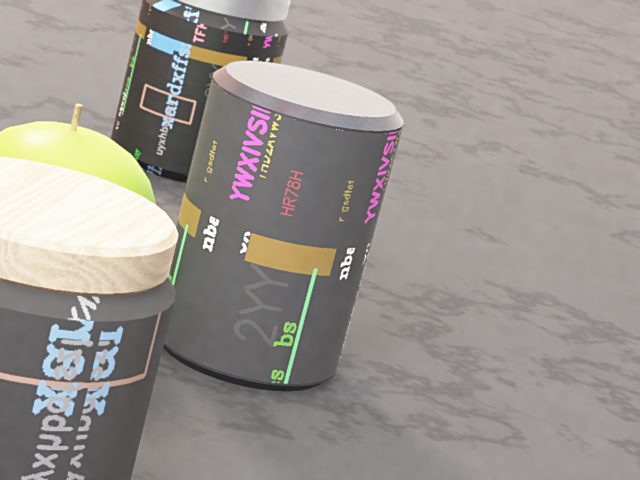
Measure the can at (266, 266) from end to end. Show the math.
Physical size ~ 12.5 cm
Opposite edges: (237, 384), (315, 72)
Size in the image = sqrt((315 - 237)**2 + (384 - 72)**2) = 322 px
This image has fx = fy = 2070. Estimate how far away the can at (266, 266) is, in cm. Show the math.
Depth = focal length * physical size / size in the image = 2070 * 12.5 / 322 = 80.4 cm
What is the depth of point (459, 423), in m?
0.799
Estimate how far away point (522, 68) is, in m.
1.579
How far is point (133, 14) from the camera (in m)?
1.400
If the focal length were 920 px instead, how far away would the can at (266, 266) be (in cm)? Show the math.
Depth = focal length * physical size / size in the image = 920 * 12.5 / 322 = 35.7 cm
